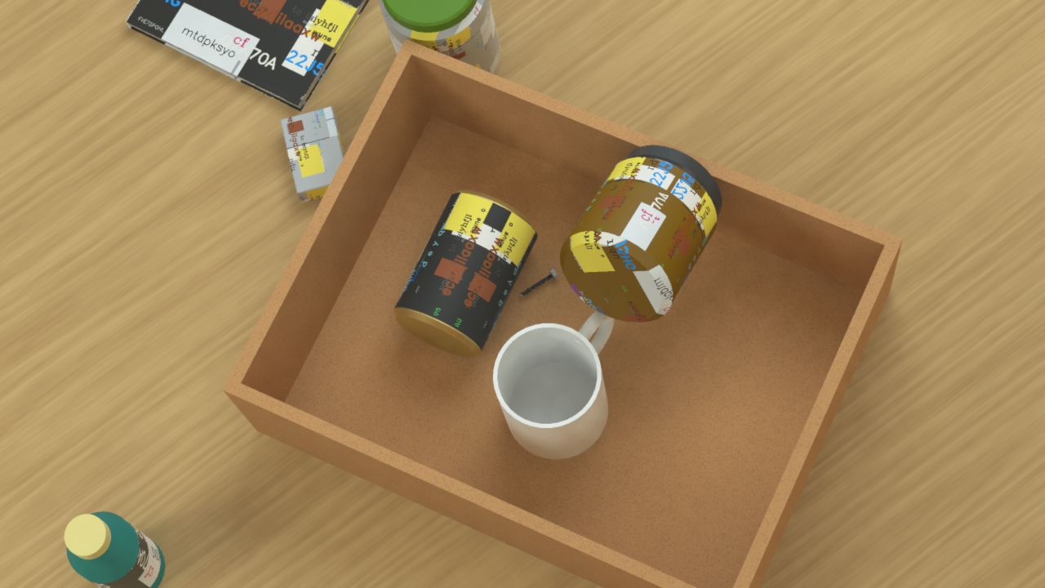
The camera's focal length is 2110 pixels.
### Say whether the jar @ column 642, row 233 is located less than 2 feet from the camera that shot this. Yes or no?
No.

### If you stretched a string from the jar @ column 642, row 233 straight to the box @ column 313, row 151, how long would it be?
1.1 feet.

### what is distance of the box @ column 313, row 151 to the camera
5.5 feet.

### Please report the distance between the lens and the can @ column 465, row 273.
5.2 feet.

### How far off is the spot at column 873, row 572 from whoever took this picture?
5.1 feet.

